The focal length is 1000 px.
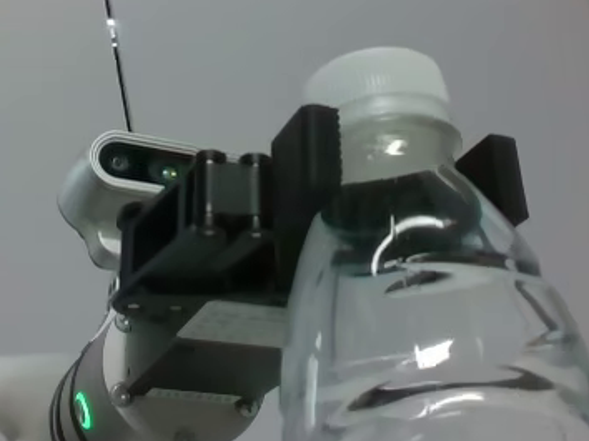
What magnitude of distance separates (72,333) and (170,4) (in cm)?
26.2

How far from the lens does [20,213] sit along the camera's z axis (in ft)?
2.437

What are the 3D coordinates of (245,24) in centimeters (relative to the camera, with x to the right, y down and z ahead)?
(-3.8, -15.3, 77.7)

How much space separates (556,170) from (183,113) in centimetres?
31.0

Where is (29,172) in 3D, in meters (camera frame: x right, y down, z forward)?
(-0.198, -0.036, 0.743)

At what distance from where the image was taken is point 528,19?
83.2 centimetres

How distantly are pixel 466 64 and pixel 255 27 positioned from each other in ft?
0.576

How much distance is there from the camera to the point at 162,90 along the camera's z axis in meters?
0.764

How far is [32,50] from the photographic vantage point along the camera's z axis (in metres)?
0.742

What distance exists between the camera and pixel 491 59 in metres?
0.825

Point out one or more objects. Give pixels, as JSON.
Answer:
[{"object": "bottle", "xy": [448, 368]}]

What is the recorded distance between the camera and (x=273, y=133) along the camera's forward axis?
78.1cm

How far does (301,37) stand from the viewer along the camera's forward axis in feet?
2.584

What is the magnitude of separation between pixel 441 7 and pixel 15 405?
0.525 m

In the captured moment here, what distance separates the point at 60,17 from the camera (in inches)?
29.36
